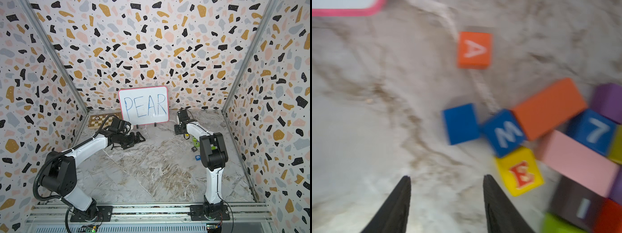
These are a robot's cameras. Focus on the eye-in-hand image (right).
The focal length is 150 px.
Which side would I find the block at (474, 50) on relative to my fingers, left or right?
right
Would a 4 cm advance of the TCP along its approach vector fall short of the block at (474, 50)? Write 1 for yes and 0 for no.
1
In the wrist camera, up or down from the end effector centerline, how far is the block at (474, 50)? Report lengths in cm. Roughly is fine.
6 cm up
